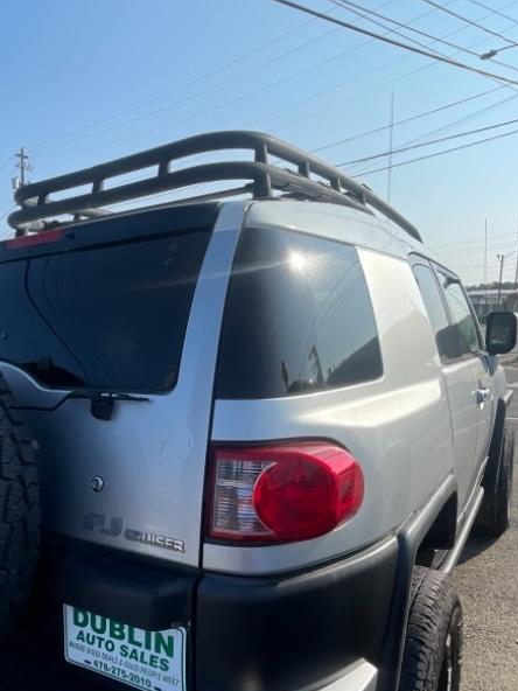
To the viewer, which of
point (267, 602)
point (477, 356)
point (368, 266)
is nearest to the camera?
point (267, 602)

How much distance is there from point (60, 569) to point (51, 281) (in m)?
0.94

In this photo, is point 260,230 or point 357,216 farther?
point 357,216

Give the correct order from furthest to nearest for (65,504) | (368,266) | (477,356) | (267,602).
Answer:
1. (477,356)
2. (368,266)
3. (65,504)
4. (267,602)

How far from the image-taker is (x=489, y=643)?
3.27 meters

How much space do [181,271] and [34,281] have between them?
2.13 ft

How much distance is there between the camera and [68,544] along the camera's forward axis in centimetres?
164

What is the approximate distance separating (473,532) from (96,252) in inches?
163

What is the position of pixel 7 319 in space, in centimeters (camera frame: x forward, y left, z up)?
(212, 88, 9)

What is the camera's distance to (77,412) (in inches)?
66.6

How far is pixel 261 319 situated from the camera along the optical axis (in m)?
1.59

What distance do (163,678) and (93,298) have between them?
3.60 feet

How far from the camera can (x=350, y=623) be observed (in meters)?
1.52

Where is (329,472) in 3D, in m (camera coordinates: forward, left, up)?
(1.50, -0.17, -0.31)

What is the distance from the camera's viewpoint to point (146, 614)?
1.42 m

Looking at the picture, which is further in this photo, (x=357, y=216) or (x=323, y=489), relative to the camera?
(x=357, y=216)

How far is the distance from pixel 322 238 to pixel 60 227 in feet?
3.18

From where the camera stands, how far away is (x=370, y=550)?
1622 mm

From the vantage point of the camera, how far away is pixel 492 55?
17.7m

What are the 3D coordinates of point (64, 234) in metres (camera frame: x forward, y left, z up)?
(2.03, 0.64, 0.36)

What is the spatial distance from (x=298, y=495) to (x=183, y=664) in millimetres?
493

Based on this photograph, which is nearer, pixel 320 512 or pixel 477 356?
pixel 320 512

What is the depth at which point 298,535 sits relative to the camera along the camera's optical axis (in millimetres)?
1452
